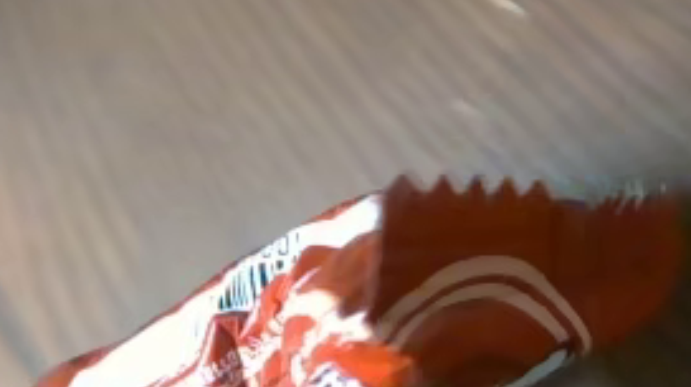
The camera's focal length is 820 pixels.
From the camera's viewpoint, is the spot at pixel (x=284, y=211) closer in than the spot at pixel (x=504, y=94)? Write 1 for yes and 0 for no. -> 0
does the spot at pixel (x=229, y=1) sit closer to the lens than the spot at pixel (x=456, y=160) does
Write 1 for yes and 0 for no. -> 0
For this photo, is the spot at pixel (x=67, y=77) or the spot at pixel (x=456, y=163) closer to the camera? -> The spot at pixel (x=456, y=163)
Where along the depth axis is the spot at pixel (x=236, y=190), counting from the camera? -> 16.2 cm
Please give distance of the spot at pixel (x=284, y=211) from the spot at pixel (x=229, y=1). -> 4.9 cm
